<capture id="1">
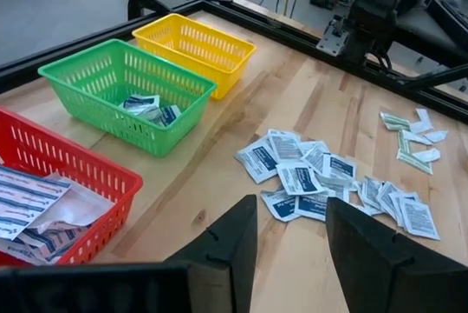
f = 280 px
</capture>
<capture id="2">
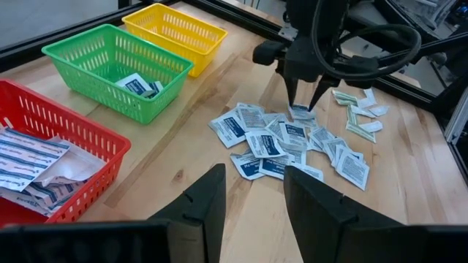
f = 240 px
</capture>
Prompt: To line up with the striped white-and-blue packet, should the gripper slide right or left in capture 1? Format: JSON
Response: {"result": "left"}

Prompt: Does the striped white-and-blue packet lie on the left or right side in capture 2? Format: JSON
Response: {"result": "left"}

